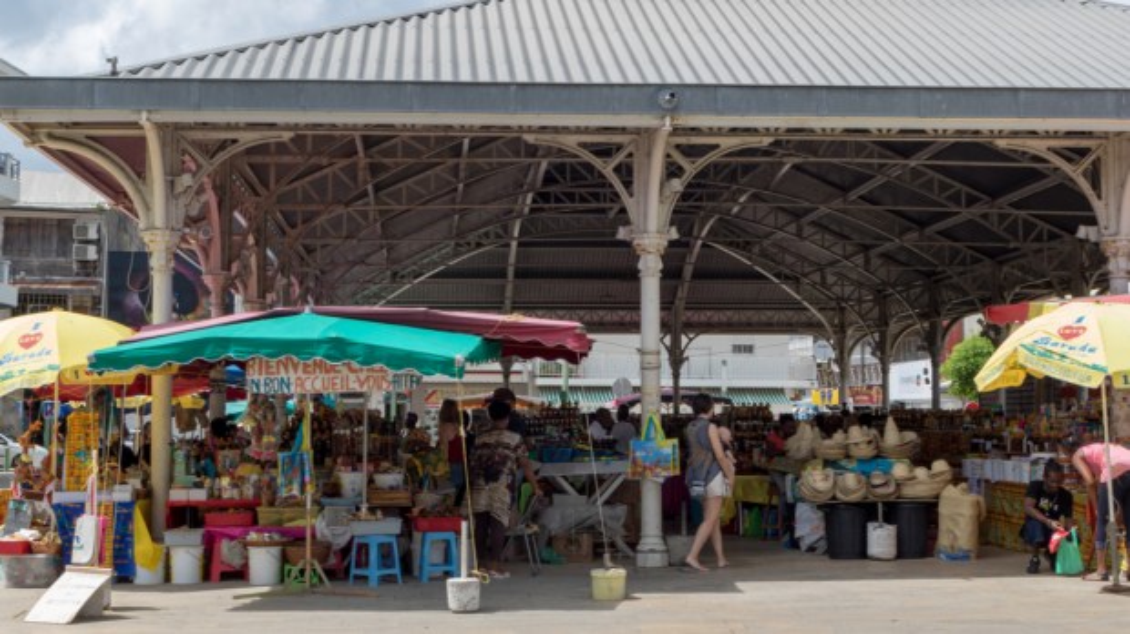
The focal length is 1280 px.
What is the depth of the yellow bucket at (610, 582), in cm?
1053.1
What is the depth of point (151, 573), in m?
11.594
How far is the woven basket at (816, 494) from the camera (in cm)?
1338.7
